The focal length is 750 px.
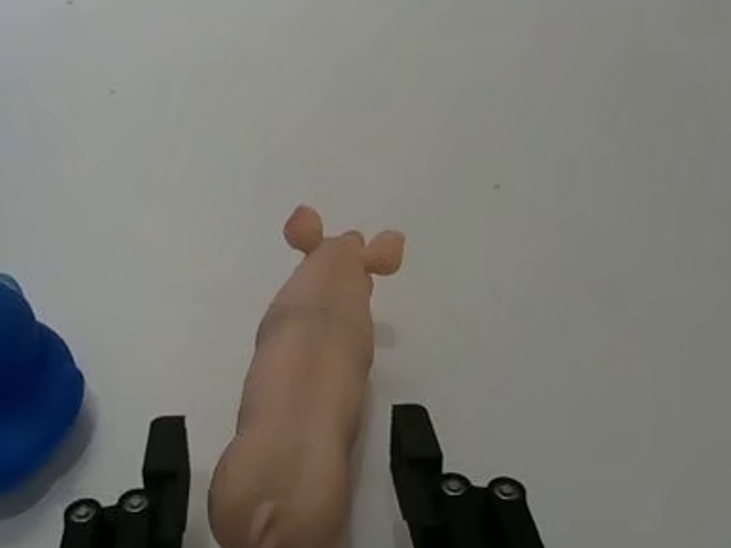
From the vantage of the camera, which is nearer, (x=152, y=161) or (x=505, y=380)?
(x=505, y=380)

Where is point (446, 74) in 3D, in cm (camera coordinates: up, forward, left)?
(7.9, 29.6, -3.1)

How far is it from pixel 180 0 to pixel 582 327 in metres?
0.20

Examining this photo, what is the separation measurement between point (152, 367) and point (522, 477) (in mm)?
106

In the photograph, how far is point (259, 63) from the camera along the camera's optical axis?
284 mm

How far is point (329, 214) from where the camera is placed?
9.83 inches

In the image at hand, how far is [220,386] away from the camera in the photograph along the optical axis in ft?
0.68

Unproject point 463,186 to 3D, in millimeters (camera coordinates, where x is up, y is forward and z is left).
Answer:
(31, 266, -34)

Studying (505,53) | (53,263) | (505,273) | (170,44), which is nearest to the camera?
(53,263)

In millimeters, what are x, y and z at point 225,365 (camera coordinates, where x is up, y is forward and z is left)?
(-26, 212, 40)

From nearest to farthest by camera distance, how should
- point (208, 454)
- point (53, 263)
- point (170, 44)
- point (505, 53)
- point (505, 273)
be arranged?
point (208, 454) → point (53, 263) → point (505, 273) → point (170, 44) → point (505, 53)

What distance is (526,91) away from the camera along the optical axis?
0.975ft

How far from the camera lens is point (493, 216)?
0.855ft

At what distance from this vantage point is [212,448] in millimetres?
198

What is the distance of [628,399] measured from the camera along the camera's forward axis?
227mm

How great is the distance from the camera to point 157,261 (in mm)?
228

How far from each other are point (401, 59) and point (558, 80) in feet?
0.21

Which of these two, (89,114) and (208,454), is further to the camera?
(89,114)

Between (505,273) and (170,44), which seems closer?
(505,273)

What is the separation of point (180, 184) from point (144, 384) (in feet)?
0.25

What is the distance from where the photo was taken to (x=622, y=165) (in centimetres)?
28.3

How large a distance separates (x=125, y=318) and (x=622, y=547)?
14.8cm
